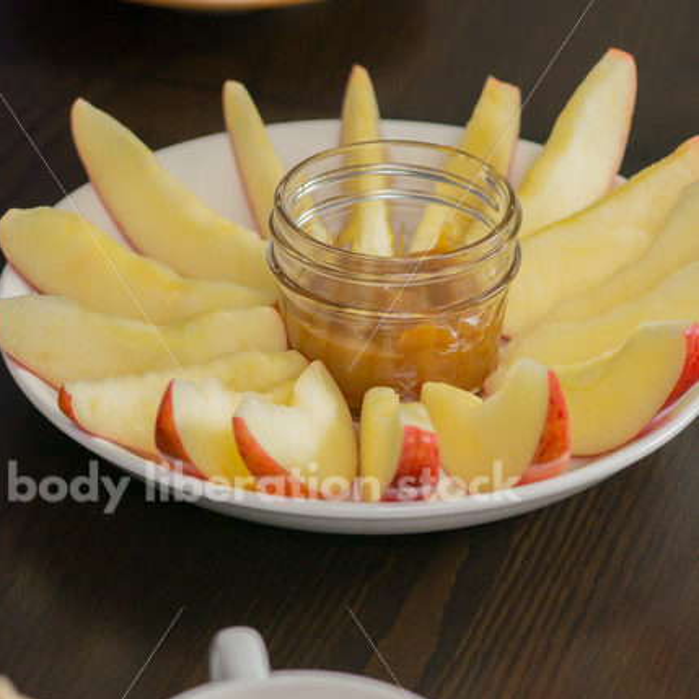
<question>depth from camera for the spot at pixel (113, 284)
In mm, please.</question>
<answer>I'd estimate 574 mm.</answer>
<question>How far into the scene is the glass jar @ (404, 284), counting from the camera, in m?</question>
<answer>The depth is 0.537 m.</answer>
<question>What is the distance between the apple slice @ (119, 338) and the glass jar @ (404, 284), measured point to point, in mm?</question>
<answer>approx 76 mm</answer>
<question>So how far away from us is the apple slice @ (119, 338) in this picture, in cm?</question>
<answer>Maybe 54.9 cm.</answer>
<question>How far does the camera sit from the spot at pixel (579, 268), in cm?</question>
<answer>It's roughly 57.7 cm from the lens.</answer>
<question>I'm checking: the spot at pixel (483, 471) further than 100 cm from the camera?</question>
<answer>No</answer>
